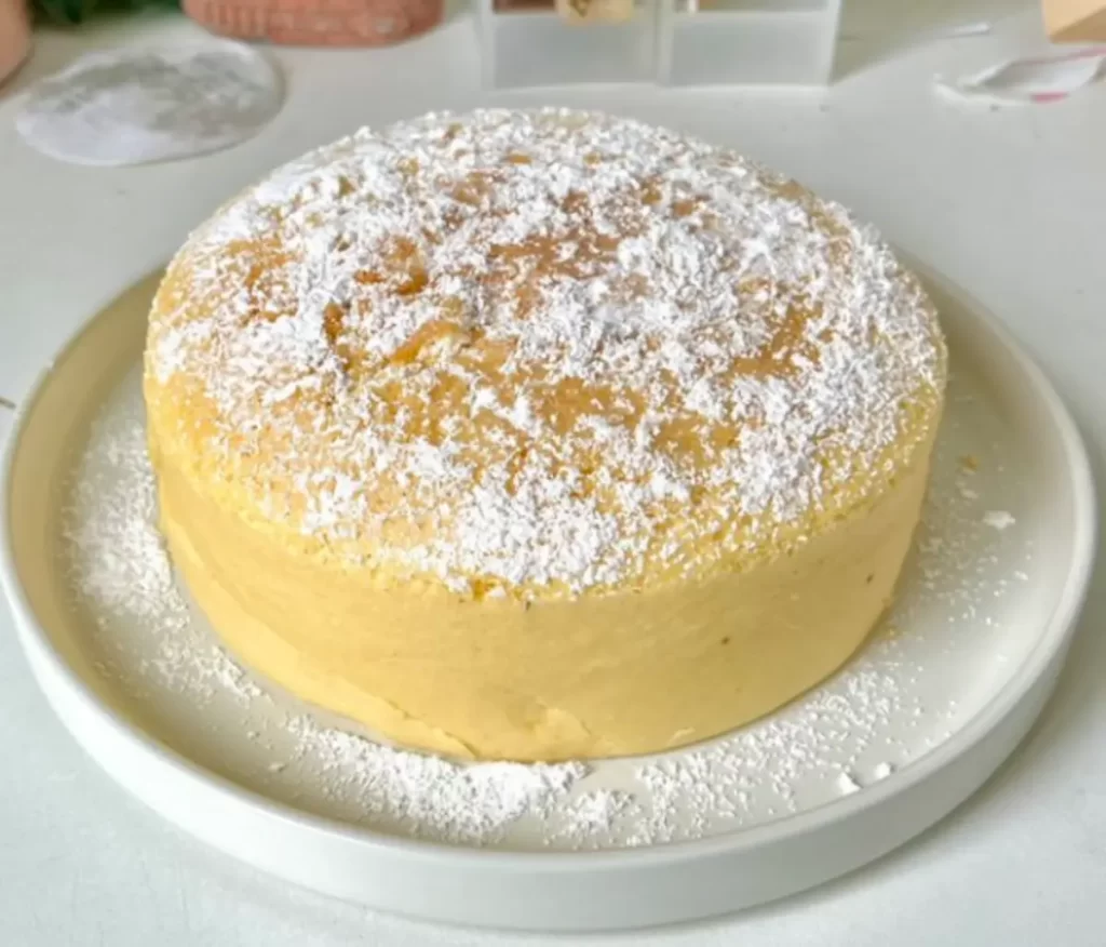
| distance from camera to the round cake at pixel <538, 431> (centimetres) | 38.7 |
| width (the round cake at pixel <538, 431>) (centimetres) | 16.0 |
